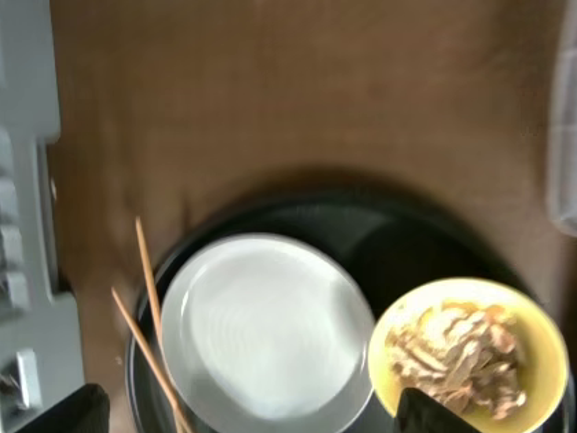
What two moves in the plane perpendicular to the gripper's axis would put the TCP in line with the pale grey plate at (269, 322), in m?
The gripper should go 0.017 m right and 0.149 m down.
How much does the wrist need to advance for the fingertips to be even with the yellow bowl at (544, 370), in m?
It's 0.167 m.
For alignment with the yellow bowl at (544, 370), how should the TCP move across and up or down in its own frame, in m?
To center the yellow bowl at (544, 370) on the tool axis, the gripper moves 0.199 m right and 0.129 m down.
